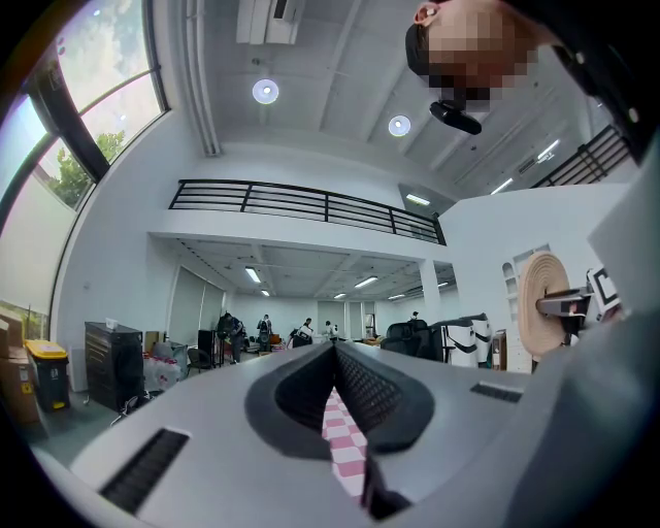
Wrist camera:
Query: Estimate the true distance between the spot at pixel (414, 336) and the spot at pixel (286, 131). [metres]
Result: 5.195
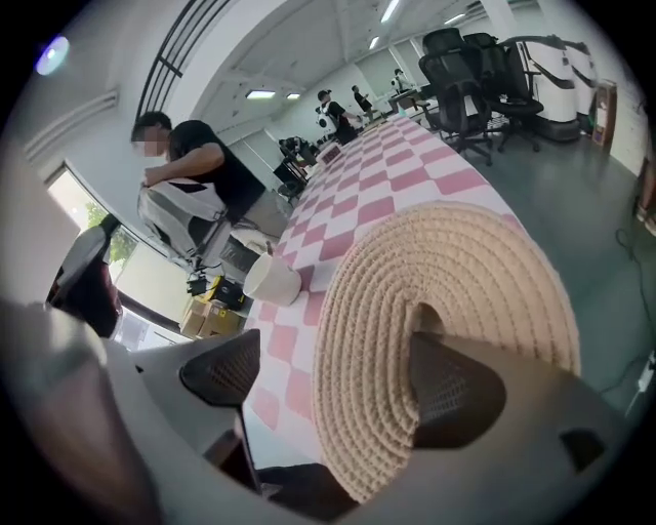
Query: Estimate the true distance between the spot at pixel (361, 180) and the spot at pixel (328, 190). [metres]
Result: 0.149
